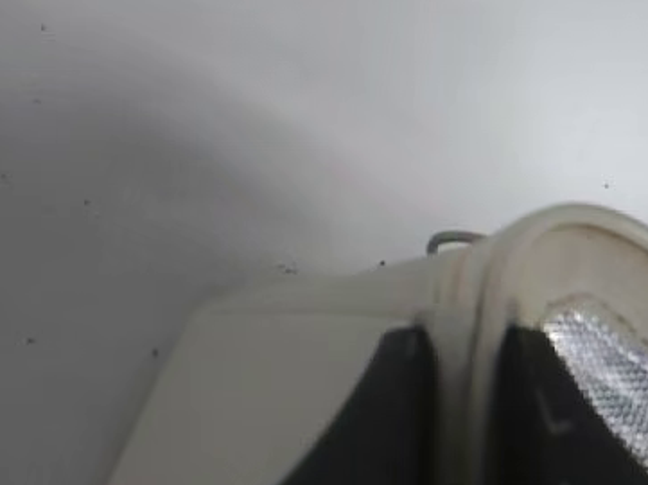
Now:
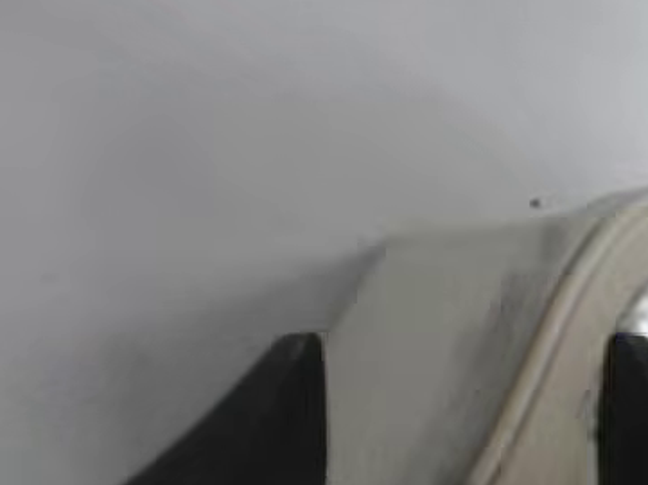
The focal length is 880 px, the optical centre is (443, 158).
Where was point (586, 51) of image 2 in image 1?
[456, 60]
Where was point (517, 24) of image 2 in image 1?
[375, 33]
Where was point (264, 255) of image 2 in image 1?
[70, 357]
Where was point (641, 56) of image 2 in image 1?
[518, 62]
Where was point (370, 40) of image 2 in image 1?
[193, 63]
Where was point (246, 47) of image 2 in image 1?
[24, 83]
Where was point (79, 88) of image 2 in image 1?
out of view
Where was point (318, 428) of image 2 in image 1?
on the gripper
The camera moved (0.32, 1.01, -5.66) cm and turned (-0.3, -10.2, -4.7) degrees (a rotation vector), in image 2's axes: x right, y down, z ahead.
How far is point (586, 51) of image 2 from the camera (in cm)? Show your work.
Same point in image 1: (456, 60)
Lens distortion: small
With the camera's turn undone = (456, 60) rotated by (0.3, 10.2, 4.7) degrees = (623, 61)
Disparity in x = 623 − 586 = 37 px
Pixels from centre = 623 − 443 = 180 px
Depth = (focal length × move right − pixels from centre × move ahead) ÷ disparity = (880 × 0.32 − 180 × (-5.66)) ÷ 37 = (281.6 − (-1018.8)) ÷ 37 = 1300.4 ÷ 37 = 35.1 cm
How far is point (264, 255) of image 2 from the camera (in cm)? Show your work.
Same point in image 1: (70, 357)
Lens distortion: small
With the camera's turn undone = (70, 357) rotated by (0.3, 10.2, 4.7) degrees = (230, 318)
Disparity in y = 318 − 255 = 63 px
Pixels from centre = 318 − 158 = 160 px
Depth = (focal length × move down − pixels from centre × move ahead) ÷ disparity = (880 × 1.01 − 160 × (-5.66)) ÷ 63 = (888.8 − (-905.6)) ÷ 63 = 1794.4 ÷ 63 = 28.5 cm
